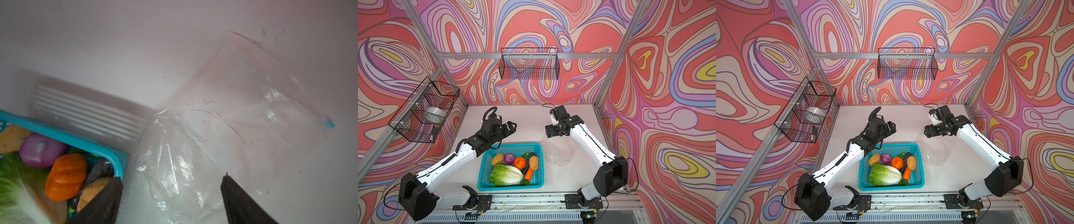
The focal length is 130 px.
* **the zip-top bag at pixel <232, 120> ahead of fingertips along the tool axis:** 17 centimetres.
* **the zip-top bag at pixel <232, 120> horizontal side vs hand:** Right.
